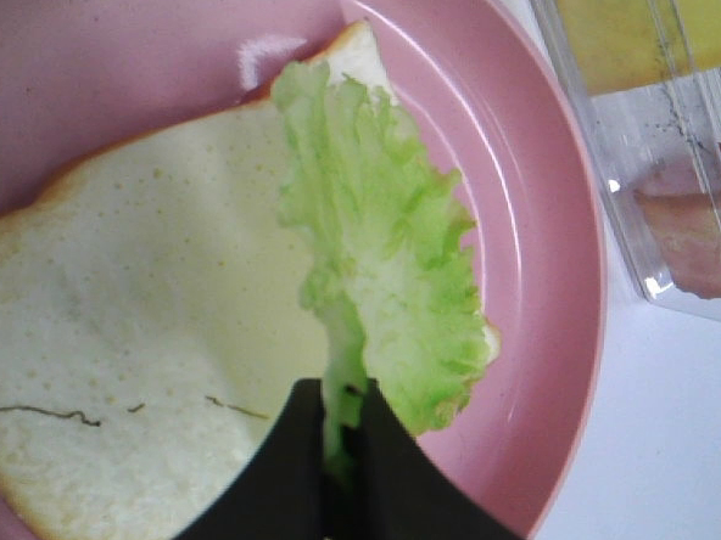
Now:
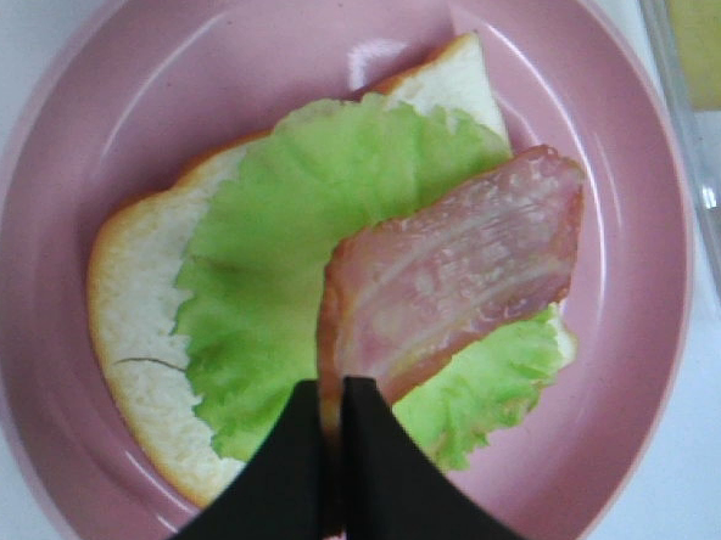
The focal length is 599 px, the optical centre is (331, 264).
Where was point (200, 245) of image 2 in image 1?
[72, 267]
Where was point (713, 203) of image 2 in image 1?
[616, 187]
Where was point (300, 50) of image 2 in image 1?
[177, 45]
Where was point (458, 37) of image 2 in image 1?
[349, 25]
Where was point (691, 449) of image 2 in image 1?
[621, 435]
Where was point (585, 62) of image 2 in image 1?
[480, 49]
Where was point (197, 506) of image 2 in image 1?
out of view
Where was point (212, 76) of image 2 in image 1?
[76, 76]
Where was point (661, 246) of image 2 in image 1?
[573, 232]
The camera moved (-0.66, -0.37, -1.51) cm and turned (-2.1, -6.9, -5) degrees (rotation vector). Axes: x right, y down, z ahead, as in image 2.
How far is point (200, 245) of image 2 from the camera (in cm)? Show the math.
In image 1: (72, 267)
Lens distortion: small
Corrected for the turn = (72, 267) rotated by (2.1, 6.9, 5) degrees = (155, 227)
Shift in x = 155 - 200 = -45 px
Pixels from centre = 155 - 331 = -176 px
Depth = (focal length × move right - pixels from centre × move ahead) / shift = (599 × (-0.66) - (-176) × (-1.51)) / (-45) = (-395.34 - 265.76) / (-45) = -661.1 / (-45) = 14.7 cm
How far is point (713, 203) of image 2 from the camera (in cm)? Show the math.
In image 1: (616, 187)
Lens distortion: small
Corrected for the turn = (616, 187) rotated by (2.1, 6.9, 5) degrees = (719, 189)
Shift in y = 189 - 203 = -14 px
Pixels from centre = 189 - 264 = -75 px
Depth = (focal length × move down - pixels from centre × move ahead) / shift = (599 × (-0.37) - (-75) × (-1.51)) / (-14) = (-221.63 - 113.25) / (-14) = -334.88 / (-14) = 23.9 cm
